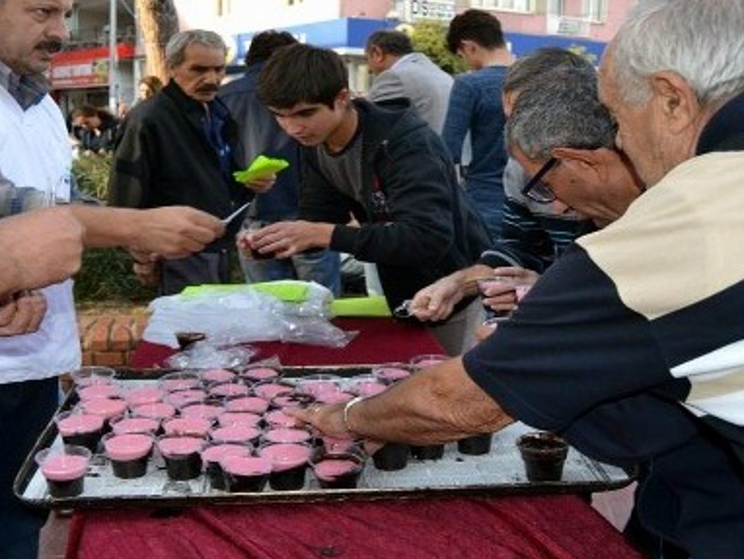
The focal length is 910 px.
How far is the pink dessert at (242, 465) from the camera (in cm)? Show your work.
Endpoints: (220, 466), (271, 466)
True span ≈ 9.2 cm
Span in pixels = 271 - 220 = 51 px
Depth = focal length × true span / span in pixels = 910 × 9.2 / 51 = 164.2 cm
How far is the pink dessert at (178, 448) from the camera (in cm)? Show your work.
Endpoints: (157, 447), (206, 444)
True span ≈ 9.4 cm
Span in pixels = √((206 - 157)² + (447 - 444)²) = 49 px
Depth = focal length × true span / span in pixels = 910 × 9.4 / 49 = 174.6 cm
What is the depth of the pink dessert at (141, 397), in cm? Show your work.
Endpoints: (124, 400), (163, 392)
True span ≈ 9.7 cm
Span in pixels = √((163 - 124)² + (400 - 392)²) = 40 px
Depth = focal length × true span / span in pixels = 910 × 9.7 / 40 = 220.7 cm
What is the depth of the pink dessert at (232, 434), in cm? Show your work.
Endpoints: (209, 434), (260, 435)
True span ≈ 10.3 cm
Span in pixels = √((260 - 209)² + (435 - 434)²) = 51 px
Depth = focal length × true span / span in pixels = 910 × 10.3 / 51 = 183.8 cm
